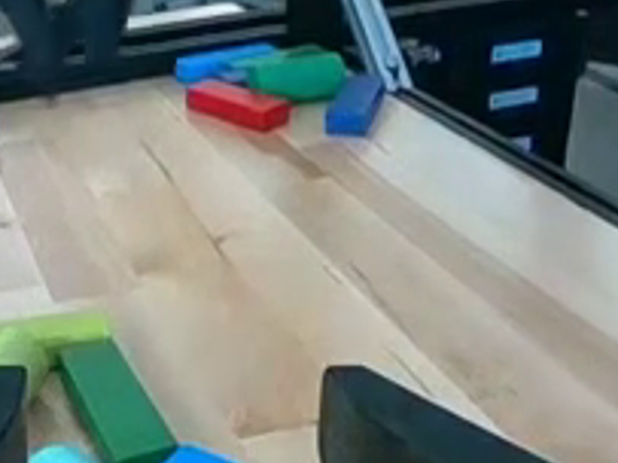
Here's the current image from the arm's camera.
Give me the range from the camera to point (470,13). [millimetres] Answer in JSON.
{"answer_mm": 845}
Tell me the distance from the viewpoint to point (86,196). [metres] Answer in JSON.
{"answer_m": 0.559}
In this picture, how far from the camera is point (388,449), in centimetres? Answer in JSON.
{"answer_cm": 9.0}
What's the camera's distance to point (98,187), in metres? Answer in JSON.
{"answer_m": 0.568}
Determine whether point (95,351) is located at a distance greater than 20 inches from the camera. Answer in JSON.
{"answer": false}
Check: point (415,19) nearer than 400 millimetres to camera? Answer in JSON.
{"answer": false}
